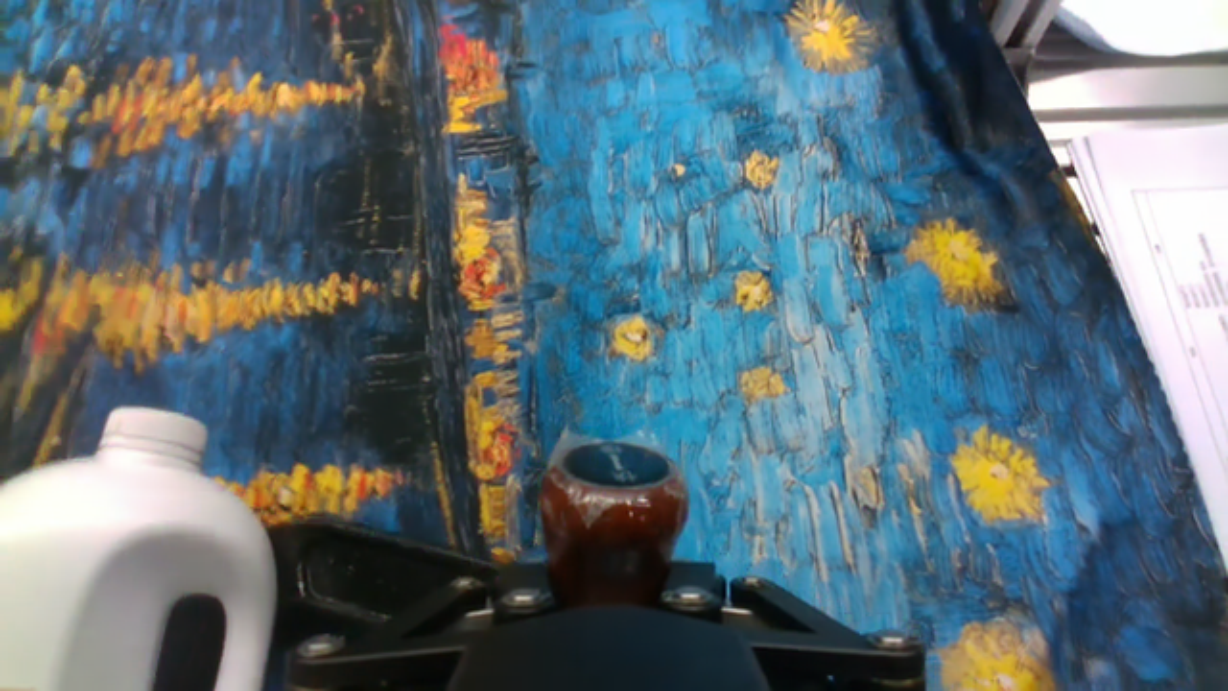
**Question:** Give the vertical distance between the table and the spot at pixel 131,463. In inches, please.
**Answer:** 3.3 inches

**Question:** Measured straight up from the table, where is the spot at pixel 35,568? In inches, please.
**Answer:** 4.4 inches

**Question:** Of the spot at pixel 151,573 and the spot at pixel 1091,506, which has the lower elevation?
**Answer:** the spot at pixel 1091,506

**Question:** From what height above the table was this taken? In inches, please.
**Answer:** 16.9 inches

